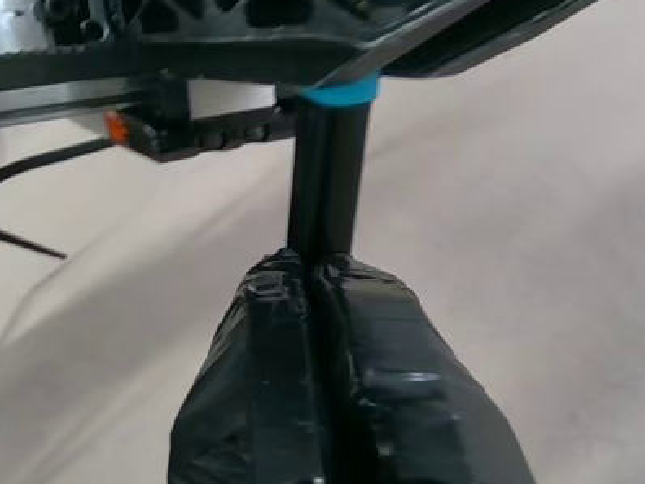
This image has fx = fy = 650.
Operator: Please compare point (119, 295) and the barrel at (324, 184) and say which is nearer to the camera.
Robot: The barrel at (324, 184)
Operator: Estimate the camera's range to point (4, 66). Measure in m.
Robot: 0.099 meters
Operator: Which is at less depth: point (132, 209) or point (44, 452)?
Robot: Point (44, 452)
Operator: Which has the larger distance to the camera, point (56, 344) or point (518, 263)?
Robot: Point (56, 344)
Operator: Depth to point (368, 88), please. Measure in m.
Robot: 0.079 meters
